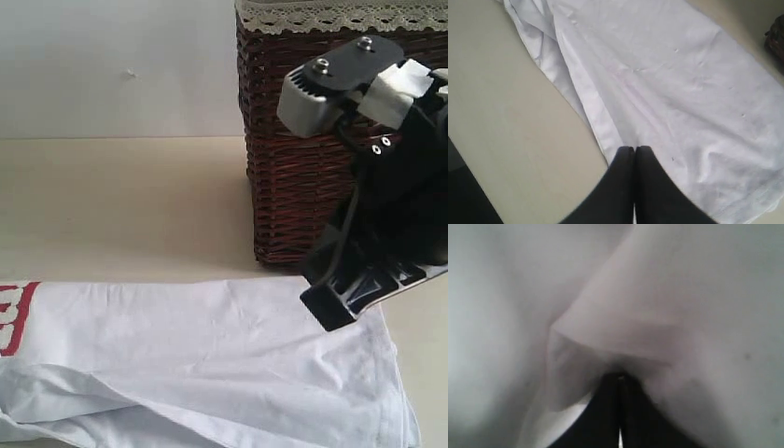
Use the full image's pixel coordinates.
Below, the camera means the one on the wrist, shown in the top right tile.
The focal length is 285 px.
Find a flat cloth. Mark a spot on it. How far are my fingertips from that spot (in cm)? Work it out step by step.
Where the fingertips would meet: pixel (636, 167), depth ≈ 12.0 cm
Flat cloth: pixel (680, 76), depth ≈ 33.4 cm
Ahead = object depth − fingertip depth = 33.4 − 12.0 = 21.4 cm
Right of the fingertips ≈ 5.5 cm
Down from the fingertips ≈ -4.6 cm
Total distance = √(ahead² + right² + down²) = √(21.4² + 5.5² + (-4.6)²) = 22.6 cm
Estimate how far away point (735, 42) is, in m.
0.338
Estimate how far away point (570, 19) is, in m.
0.359
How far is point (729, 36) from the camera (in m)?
0.341
